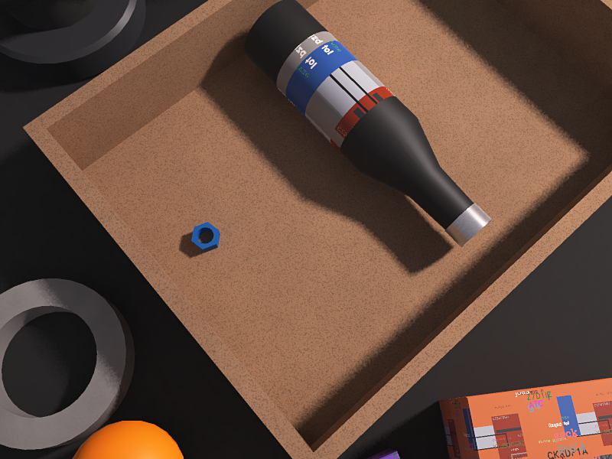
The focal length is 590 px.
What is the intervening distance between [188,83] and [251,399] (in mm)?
266

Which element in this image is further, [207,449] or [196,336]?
[207,449]

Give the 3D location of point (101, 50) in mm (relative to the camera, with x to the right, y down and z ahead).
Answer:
(-167, -145, 477)

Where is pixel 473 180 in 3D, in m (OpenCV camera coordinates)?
(0.136, -0.040, 0.476)

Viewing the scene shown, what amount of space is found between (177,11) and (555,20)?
0.327 meters

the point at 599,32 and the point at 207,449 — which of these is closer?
the point at 207,449

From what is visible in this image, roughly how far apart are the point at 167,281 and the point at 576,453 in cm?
27.0

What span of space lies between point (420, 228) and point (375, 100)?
107mm

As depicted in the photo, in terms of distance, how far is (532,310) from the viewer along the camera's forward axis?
447mm

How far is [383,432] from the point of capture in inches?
16.44

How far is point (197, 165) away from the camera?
0.474 m

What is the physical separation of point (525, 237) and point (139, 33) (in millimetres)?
367

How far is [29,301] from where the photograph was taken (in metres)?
0.417

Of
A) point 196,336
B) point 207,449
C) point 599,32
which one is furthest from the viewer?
point 599,32

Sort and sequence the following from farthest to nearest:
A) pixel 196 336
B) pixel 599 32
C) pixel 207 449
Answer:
1. pixel 599 32
2. pixel 207 449
3. pixel 196 336

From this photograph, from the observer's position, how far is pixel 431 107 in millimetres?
495

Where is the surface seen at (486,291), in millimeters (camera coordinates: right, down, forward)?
(115, 40, 374)

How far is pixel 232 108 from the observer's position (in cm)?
49.1

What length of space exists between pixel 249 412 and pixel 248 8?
30.8 centimetres

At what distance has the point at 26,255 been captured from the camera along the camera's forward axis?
1.481 feet

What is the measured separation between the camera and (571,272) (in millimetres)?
457

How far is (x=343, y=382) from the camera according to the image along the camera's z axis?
0.425 meters
